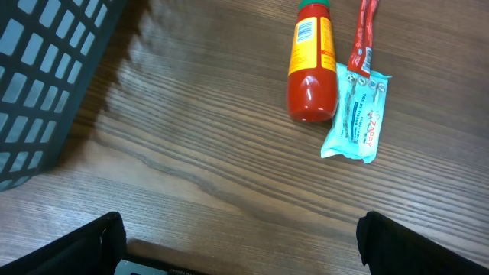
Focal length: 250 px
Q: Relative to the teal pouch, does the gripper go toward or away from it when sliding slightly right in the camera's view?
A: toward
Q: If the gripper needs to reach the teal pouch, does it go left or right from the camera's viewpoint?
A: right
